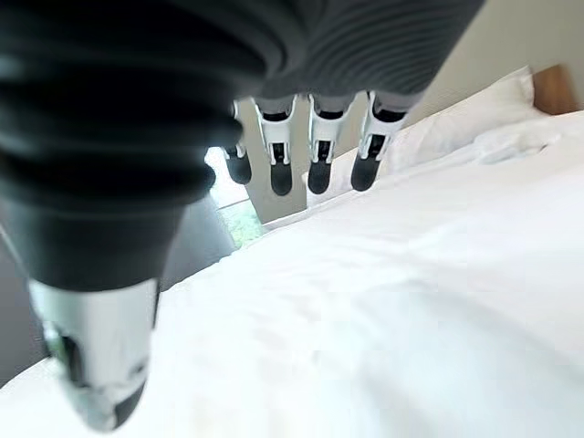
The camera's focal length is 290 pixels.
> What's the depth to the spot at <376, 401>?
The camera is 13.1 cm from the spot at <376, 401>.
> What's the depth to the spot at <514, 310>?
The camera is 14.5 cm from the spot at <514, 310>.
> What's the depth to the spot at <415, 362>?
The camera is 14.2 cm from the spot at <415, 362>.
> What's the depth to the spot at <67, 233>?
The camera is 5.3 cm from the spot at <67, 233>.
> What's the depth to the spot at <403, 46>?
The camera is 7.4 cm from the spot at <403, 46>.
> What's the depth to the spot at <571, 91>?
The camera is 75.1 cm from the spot at <571, 91>.
